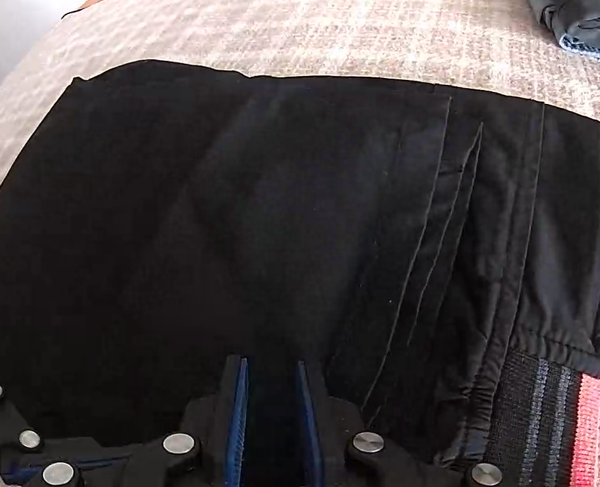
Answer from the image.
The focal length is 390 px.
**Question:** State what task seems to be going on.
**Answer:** A gripper seems to be handling or folding a piece of clothing.

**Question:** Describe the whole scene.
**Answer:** A black garment with stitched seams and a striped elastic band at the lower right lies on a pale, plaid-patterned fabric surface. The dark jaws of a gripper, with blue inner faces, reach in from the bottom of the view. Another bit of dark, bluish-grey fabric sits in the top right corner.

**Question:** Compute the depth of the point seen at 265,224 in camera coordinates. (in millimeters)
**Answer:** The camera is 148 millimeters from the point seen at 265,224.

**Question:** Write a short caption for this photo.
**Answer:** Gripper over a black garment with striped elastic

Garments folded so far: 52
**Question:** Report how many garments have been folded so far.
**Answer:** So far, 52 garments have been folded.

